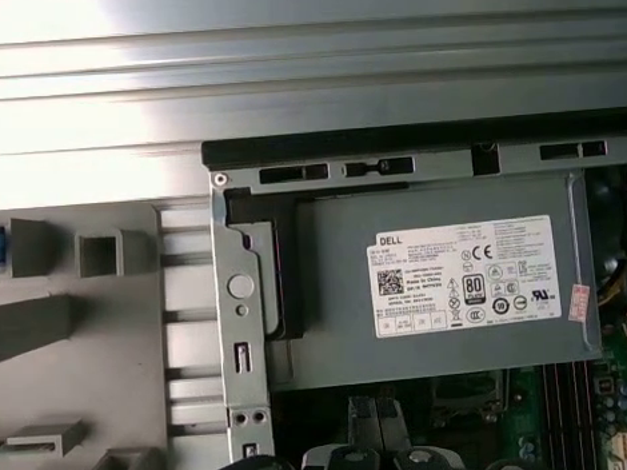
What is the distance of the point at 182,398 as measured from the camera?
0.374 m

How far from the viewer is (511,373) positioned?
0.353m

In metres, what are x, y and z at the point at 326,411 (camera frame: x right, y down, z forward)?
(0.009, 0.118, 0.354)

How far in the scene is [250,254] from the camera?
202mm

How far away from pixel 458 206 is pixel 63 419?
31.2 centimetres

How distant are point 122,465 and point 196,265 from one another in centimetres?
14.2

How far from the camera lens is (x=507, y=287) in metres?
0.215

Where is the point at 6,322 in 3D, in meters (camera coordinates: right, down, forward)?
(-0.168, 0.048, 0.293)

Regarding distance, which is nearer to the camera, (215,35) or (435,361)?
(435,361)

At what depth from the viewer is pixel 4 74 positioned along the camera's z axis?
379 millimetres

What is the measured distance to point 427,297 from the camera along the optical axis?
0.706 feet

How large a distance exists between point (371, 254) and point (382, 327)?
0.030 meters

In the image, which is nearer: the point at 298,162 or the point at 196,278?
the point at 298,162

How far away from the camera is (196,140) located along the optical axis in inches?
14.79

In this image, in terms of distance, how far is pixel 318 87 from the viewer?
1.228ft

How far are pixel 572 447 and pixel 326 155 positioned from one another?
0.924 feet
